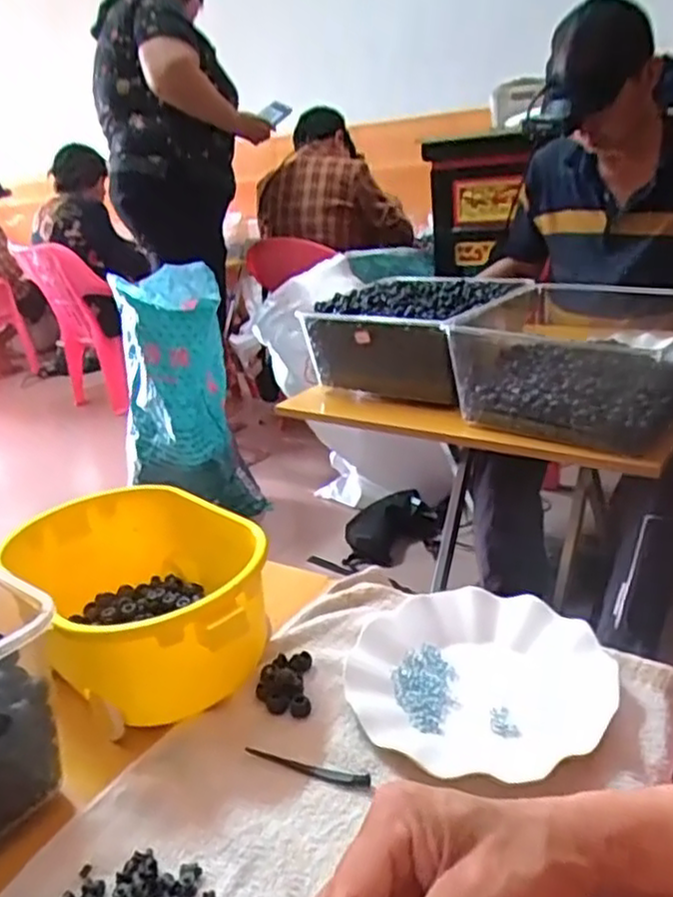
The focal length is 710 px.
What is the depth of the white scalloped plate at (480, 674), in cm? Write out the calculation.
Edge pixels: (344, 686), (619, 686)
Real size parallel to the image plane ≈ 20.1 cm
Apparent size = 619 − 344 = 275 px
Distance = focal length × real size ÷ apparent size = 710 × 20.1 ÷ 275 = 51.9 cm
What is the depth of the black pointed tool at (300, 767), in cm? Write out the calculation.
Edge pixels: (247, 753), (371, 781)
Real size parallel to the image plane ≈ 8.2 cm
Apparent size = √((371 − 247)² + (781 − 753)²) = 127 px
Distance = focal length × real size ÷ apparent size = 710 × 8.2 ÷ 127 = 45.8 cm
